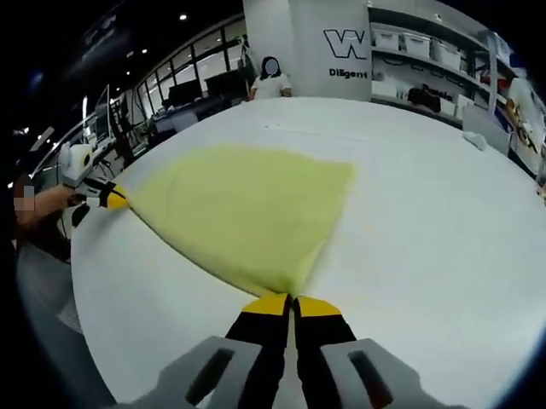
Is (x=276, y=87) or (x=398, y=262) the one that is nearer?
(x=398, y=262)

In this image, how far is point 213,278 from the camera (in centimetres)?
14.3

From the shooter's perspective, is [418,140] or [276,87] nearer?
[418,140]

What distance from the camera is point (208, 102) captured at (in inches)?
68.92

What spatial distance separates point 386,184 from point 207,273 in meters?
0.24

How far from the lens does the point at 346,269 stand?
137mm

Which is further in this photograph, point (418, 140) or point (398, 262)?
point (418, 140)

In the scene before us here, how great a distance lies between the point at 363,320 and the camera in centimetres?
10.4

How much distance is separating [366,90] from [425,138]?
83.78 inches

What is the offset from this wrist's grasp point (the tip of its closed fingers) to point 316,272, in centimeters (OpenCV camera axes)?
(1.6, -0.8, 1.2)

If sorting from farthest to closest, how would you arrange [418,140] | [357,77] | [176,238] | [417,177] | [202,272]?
[357,77], [418,140], [417,177], [176,238], [202,272]

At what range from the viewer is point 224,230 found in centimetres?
17.9

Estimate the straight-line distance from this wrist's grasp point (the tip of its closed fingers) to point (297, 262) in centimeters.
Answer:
2.1

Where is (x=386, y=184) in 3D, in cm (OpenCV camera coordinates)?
(13.8, -4.0, 21.2)

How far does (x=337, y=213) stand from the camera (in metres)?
0.18

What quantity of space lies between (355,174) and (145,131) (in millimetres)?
4956

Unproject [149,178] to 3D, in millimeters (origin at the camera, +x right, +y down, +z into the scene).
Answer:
(-298, -81, 316)

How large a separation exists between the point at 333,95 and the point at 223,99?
1458 millimetres

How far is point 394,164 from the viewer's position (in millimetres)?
248

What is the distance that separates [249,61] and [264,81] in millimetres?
493

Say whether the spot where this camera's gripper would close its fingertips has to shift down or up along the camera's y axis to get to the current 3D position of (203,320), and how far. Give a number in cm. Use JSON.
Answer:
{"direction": "down", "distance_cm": 2.9}

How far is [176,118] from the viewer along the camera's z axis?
70.56 inches

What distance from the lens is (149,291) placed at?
5.21 inches

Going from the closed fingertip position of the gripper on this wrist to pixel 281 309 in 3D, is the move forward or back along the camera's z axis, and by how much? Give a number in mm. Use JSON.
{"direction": "back", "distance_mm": 41}

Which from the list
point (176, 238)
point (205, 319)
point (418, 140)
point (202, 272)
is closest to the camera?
point (205, 319)

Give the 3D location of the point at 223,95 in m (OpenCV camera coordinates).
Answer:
(-0.782, -1.557, 1.875)

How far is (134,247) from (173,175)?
6.40 inches
